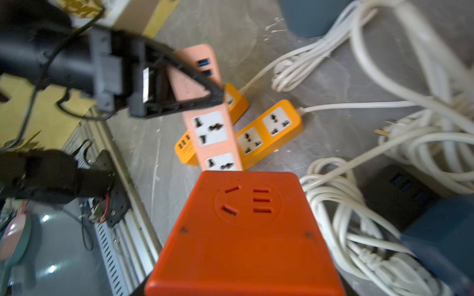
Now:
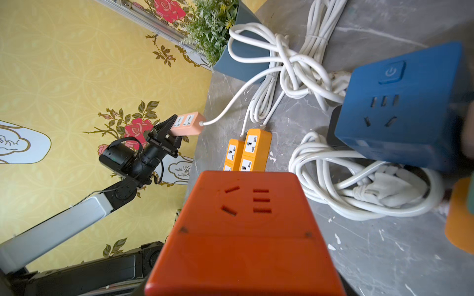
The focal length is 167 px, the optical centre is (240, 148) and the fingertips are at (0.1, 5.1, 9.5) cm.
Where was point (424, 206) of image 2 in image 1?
out of view
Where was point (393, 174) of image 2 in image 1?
[414, 269]
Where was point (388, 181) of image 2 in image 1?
[411, 276]
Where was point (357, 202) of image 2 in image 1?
[357, 260]
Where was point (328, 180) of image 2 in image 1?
[345, 230]
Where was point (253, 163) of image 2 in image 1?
[264, 146]
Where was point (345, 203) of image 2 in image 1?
[347, 255]
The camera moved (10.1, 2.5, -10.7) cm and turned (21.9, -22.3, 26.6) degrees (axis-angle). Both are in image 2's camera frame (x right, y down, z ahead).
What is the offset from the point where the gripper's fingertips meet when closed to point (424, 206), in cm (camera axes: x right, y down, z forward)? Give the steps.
Same point in image 1: out of view, so can't triangulate
Estimated depth: about 13.1 cm
Right of the camera: about 14.5 cm
Down from the camera: about 4.3 cm
Offset = (right, down, depth) - fingertips = (14.5, 4.3, 13.1) - (0.1, 5.1, 9.5) = (14.4, -0.8, 3.6) cm
Between the fingers? no
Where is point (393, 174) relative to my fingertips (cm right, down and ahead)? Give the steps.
Same point in image 1: (414, 269)
Lens distortion: small
With the camera's turn undone = (414, 269) rotated by (-21.9, 22.3, -26.6) degrees = (1249, 372)
Parallax in x = 1249 - 393 = 856 px
Pixels from centre = 1249 - 240 = 1009 px
Depth = (focal length * move right - pixels from centre * move ahead) / parallax = (167 * 10.1 - 1009 * (-10.7)) / 856 = (1686.7 - (-10796.3)) / 856 = 12483 / 856 = 14.6 cm
Right of the camera: about 13.4 cm
Down from the camera: about 2.1 cm
Offset = (right, down, depth) - fingertips = (13.4, 2.1, 14.6) - (0.1, 5.1, 9.5) = (13.3, -3.0, 5.1) cm
Between the fingers? no
